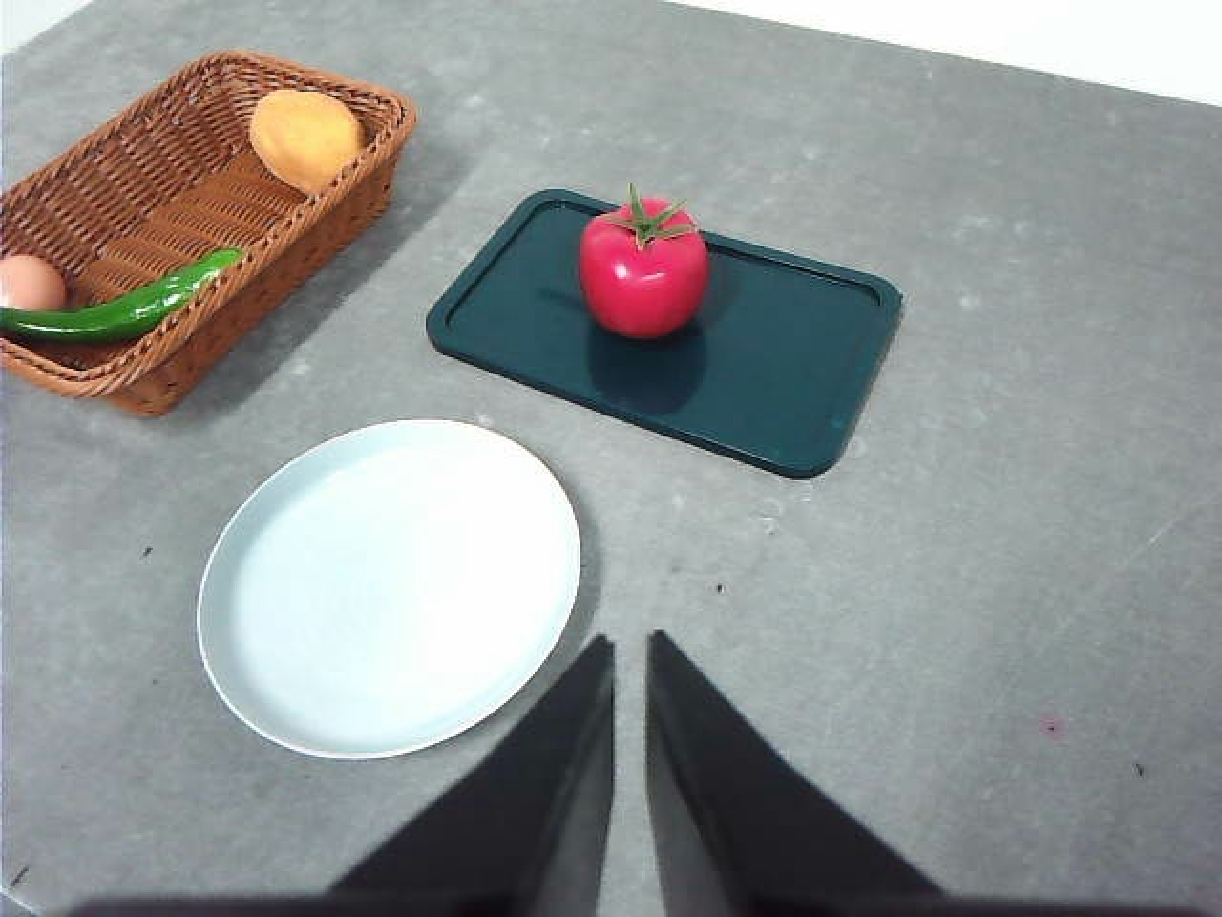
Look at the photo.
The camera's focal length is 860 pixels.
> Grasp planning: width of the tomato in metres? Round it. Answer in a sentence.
The width across the tomato works out to 0.07 m.
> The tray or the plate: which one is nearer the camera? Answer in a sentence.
Between the tray and the plate, the one closer to the camera is the plate.
